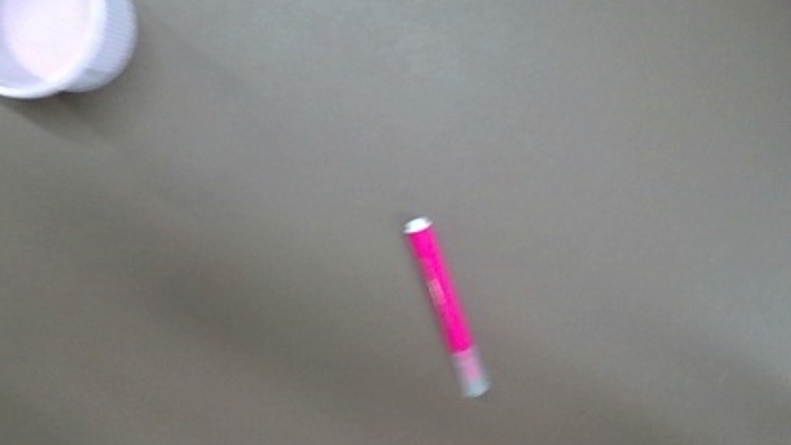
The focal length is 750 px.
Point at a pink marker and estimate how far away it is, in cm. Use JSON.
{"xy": [470, 374], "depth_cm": 52.7}
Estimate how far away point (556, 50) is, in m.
0.47
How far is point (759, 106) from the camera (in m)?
0.48
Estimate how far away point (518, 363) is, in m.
0.53
